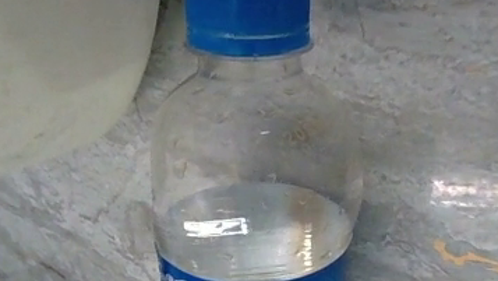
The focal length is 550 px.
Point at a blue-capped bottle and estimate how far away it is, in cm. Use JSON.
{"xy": [257, 165], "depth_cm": 13.4}
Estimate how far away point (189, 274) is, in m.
0.143
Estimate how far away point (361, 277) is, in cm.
18.8
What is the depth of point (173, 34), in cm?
19.8
